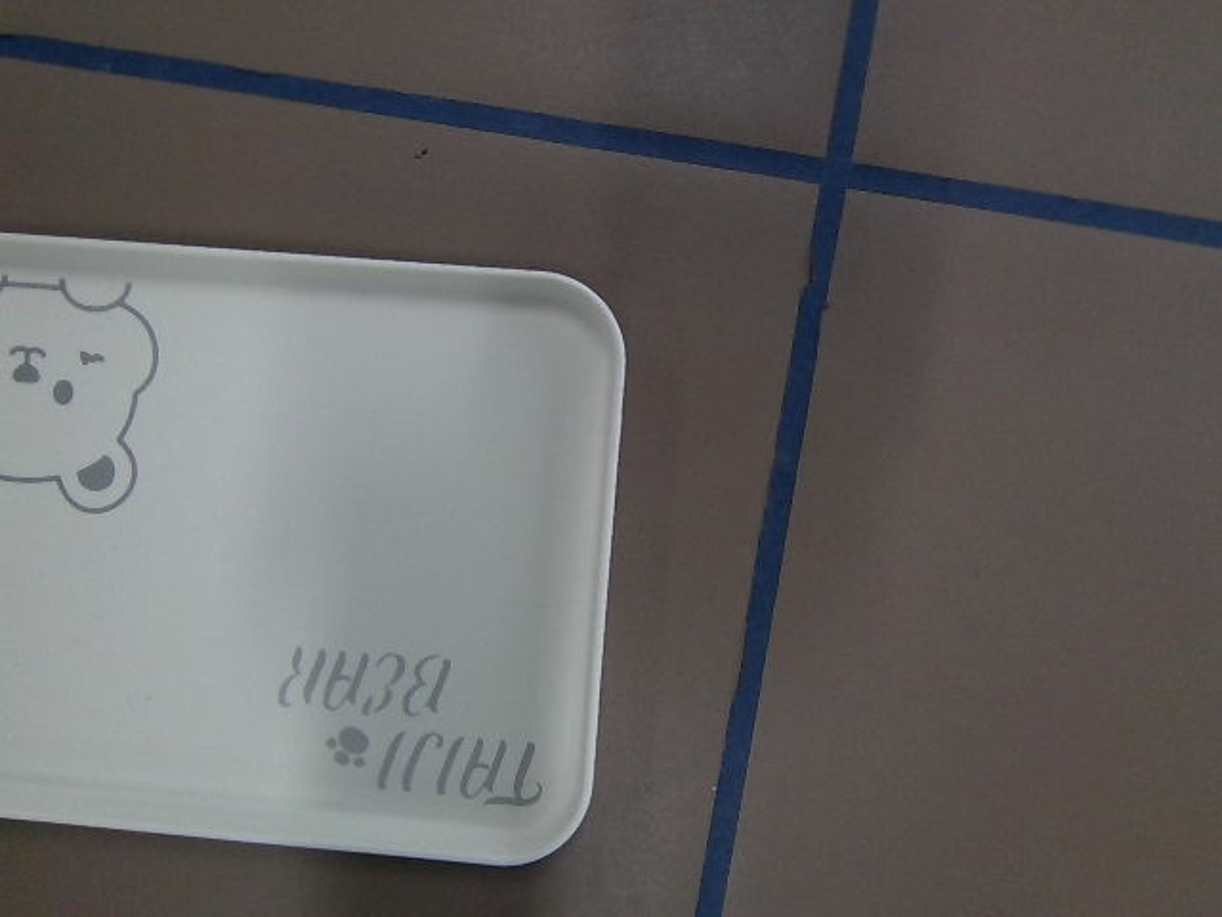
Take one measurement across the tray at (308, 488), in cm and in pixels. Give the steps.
Physical size ≈ 22.6 cm
Edge pixels: (273, 842), (315, 257)
Size in pixels = √((315 − 273)² + (842 − 257)²) = 587 px
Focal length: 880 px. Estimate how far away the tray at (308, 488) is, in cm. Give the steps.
Depth = focal length × physical size ÷ size in pixels = 880 × 22.6 ÷ 587 = 33.9 cm
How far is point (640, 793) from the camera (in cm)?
34.3
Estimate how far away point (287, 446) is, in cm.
34.5
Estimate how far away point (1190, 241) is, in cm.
33.9
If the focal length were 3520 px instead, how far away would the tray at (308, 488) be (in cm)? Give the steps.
Depth = focal length × physical size ÷ size in pixels = 3520 × 22.6 ÷ 587 = 135.5 cm
